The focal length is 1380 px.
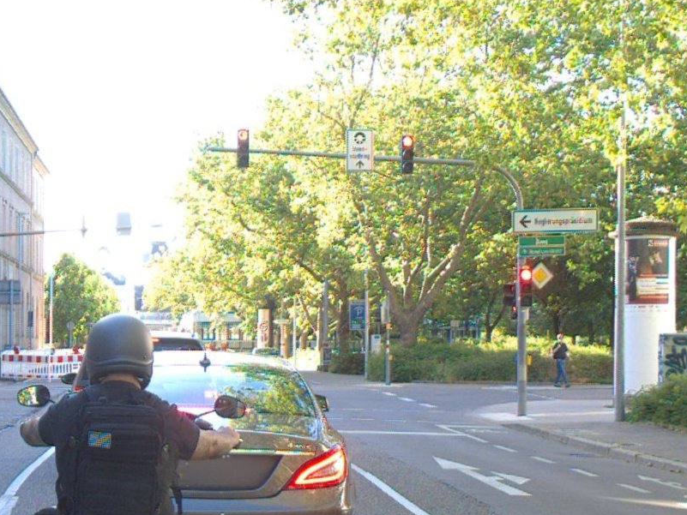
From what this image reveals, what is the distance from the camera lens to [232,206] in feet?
254

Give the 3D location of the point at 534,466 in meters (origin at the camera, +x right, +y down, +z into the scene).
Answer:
(2.47, 2.60, 18.25)

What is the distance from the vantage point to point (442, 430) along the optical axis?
25.3m

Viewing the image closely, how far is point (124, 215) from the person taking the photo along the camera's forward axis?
169ft

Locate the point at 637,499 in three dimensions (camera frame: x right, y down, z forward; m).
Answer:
(3.02, 2.39, 14.59)

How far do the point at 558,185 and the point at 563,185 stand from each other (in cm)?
25

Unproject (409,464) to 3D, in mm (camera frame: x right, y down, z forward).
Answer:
(853, 2564, 18068)

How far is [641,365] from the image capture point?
33.0 m

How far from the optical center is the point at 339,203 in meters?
58.5

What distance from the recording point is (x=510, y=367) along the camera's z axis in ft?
176

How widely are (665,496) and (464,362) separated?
128 ft

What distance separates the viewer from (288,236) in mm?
70669

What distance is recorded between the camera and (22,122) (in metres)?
78.3

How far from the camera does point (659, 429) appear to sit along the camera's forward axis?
2451cm

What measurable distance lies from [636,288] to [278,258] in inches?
1611
